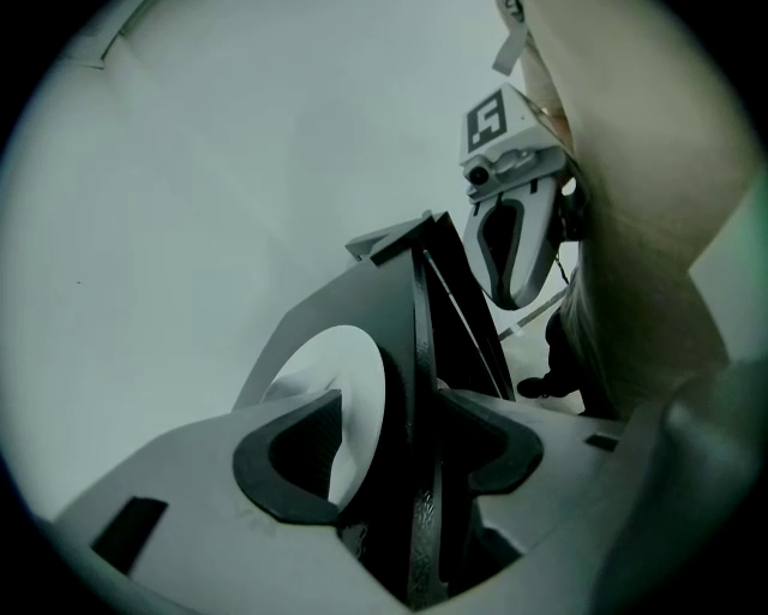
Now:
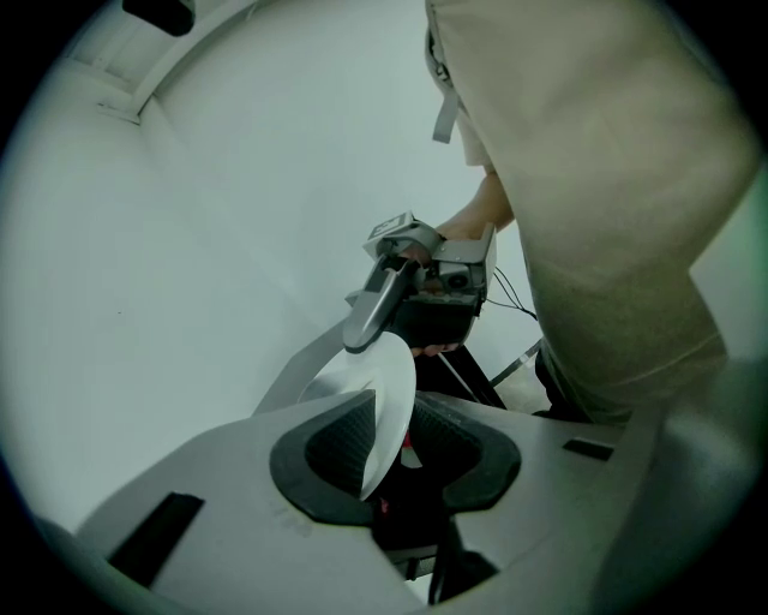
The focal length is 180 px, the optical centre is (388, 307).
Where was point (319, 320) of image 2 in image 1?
[316, 267]
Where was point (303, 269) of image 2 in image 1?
[297, 206]
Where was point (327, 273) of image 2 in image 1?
[326, 211]
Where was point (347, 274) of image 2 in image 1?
[350, 213]
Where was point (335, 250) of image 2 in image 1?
[337, 183]
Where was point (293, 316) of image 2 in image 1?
[285, 263]
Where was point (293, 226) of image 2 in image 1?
[286, 154]
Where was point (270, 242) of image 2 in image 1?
[258, 174]
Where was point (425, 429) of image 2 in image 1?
on the gripper
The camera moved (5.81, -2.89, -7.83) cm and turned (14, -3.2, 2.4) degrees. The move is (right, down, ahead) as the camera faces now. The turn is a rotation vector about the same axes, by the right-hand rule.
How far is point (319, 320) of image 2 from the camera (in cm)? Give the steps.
Match in image 1: (316, 267)
Lens distortion: small
Corrected for the turn = (316, 267) rotated by (-14, 3.2, -2.4) degrees = (328, 315)
Shift in x = 328 - 319 = 9 px, too small to triangulate
Depth: about 70.5 cm
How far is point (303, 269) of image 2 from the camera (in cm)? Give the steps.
Match in image 1: (297, 206)
Lens distortion: too large to triangulate
Depth: about 63.3 cm
